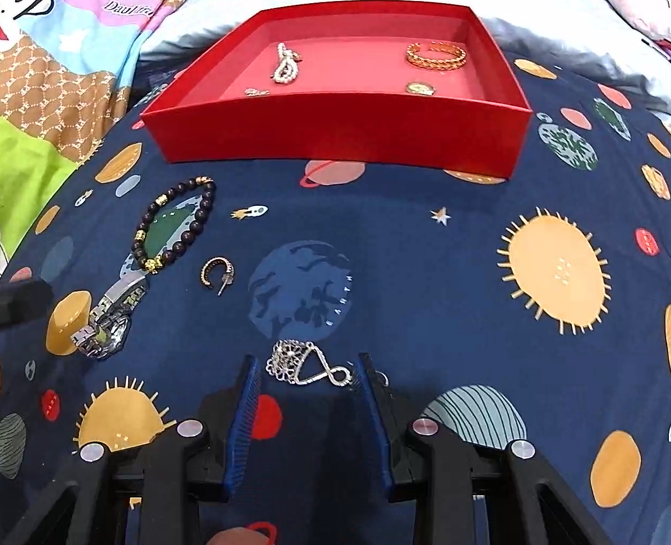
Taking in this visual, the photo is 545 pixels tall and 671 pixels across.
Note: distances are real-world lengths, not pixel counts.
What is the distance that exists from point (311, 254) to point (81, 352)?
146 mm

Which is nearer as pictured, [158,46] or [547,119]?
[547,119]

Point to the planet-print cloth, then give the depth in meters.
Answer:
(411,266), 0.154 meters

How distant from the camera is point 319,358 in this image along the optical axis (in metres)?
0.138

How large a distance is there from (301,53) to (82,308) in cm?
31.7

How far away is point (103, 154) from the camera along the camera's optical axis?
264 mm

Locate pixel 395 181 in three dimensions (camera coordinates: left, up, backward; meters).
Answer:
(-0.034, 0.051, -0.182)

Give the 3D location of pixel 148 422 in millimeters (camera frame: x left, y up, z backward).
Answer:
(87, -71, -128)

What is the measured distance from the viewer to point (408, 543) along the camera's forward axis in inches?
3.67

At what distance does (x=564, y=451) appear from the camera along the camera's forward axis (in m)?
0.100

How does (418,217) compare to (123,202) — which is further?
(123,202)

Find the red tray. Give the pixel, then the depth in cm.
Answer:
(335, 135), 17.9 cm

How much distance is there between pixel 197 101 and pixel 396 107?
0.587 ft

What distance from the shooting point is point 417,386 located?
12.6cm

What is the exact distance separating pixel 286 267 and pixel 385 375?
0.232 feet

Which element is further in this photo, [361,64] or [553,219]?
[361,64]

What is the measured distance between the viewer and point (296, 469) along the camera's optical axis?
0.375 ft

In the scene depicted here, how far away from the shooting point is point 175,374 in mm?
140

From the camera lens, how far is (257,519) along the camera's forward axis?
104 millimetres
